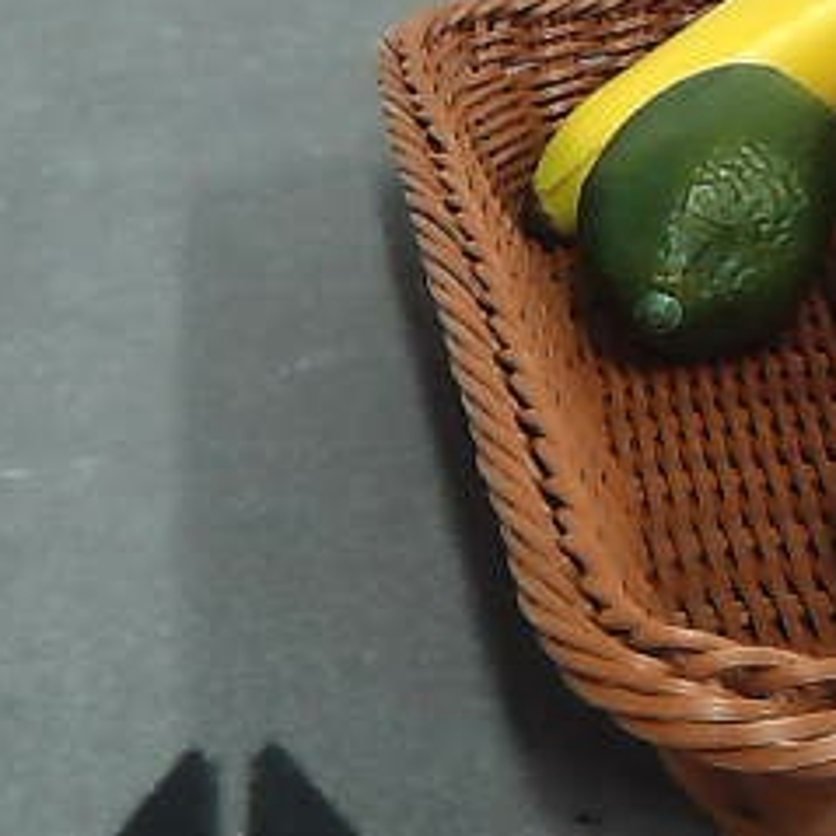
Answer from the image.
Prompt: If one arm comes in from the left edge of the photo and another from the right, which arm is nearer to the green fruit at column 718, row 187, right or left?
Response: Right.

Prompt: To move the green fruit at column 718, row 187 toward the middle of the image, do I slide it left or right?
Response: Left.

